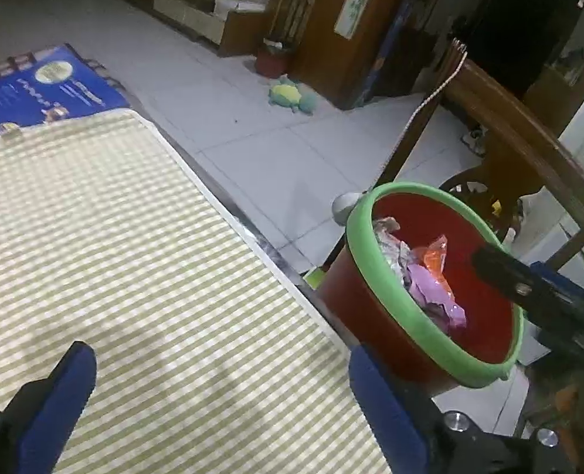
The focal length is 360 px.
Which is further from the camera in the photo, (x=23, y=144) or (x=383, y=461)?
(x=23, y=144)

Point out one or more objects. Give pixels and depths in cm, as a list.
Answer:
- yellow striped tablecloth (18, 268): 23.0 cm
- green toy (291, 95): 204.5 cm
- wooden chair (522, 139): 52.0 cm
- pink wrapper (434, 292): 36.4 cm
- blue booklet (24, 98): 34.5 cm

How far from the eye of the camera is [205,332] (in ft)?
0.865

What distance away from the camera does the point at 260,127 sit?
1836mm

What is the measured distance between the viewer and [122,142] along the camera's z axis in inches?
14.07

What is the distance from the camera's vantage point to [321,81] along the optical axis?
7.467ft

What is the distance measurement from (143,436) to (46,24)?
3.099 meters

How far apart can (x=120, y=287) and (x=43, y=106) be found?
280mm

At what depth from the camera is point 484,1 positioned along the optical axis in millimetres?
2649

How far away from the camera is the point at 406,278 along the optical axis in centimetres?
37.7

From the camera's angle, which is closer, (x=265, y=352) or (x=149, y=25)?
(x=265, y=352)

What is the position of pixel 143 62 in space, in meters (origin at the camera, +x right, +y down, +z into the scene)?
(-0.878, -1.110, 1.934)

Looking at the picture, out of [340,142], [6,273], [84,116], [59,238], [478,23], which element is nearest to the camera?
[6,273]

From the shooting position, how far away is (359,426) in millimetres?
256

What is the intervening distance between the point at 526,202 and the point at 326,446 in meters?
1.883

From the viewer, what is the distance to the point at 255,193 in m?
1.503

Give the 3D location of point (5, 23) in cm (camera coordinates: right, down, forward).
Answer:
(-221.7, -184.5, 186.8)

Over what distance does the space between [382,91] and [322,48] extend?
2.193 feet
